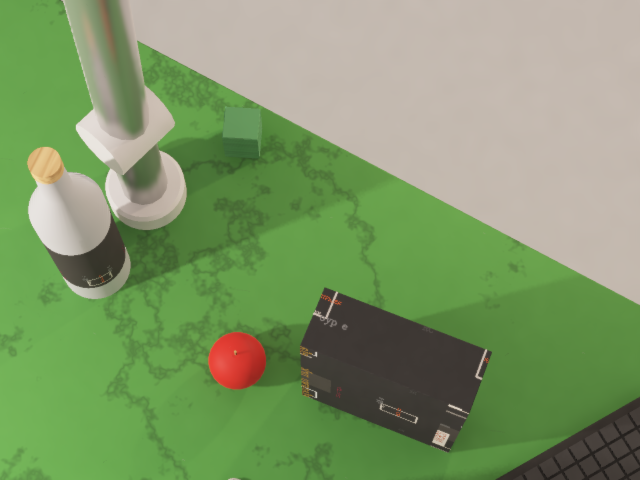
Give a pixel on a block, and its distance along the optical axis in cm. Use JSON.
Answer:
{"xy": [242, 132], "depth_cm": 146.2}

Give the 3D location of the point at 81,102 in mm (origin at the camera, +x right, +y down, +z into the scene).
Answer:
(-281, -162, 1534)

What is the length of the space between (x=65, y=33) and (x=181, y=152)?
0.212 m

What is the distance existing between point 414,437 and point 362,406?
0.257 feet

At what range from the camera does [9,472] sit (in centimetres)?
138.8

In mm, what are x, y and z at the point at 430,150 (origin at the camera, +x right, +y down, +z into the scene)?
(215, -174, 2534)

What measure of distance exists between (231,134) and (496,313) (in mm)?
357

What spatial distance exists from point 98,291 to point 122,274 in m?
0.032

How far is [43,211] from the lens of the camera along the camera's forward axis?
1252mm

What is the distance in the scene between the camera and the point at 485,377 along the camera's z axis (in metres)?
1.425

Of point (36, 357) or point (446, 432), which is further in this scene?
point (36, 357)

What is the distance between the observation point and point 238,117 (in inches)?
57.80

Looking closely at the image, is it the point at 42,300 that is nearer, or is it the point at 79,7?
the point at 79,7

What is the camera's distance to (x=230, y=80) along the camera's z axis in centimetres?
258.3

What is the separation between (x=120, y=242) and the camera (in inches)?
54.77

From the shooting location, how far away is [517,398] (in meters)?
1.417

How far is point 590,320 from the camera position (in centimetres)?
144.7

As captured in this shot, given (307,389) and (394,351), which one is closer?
(394,351)
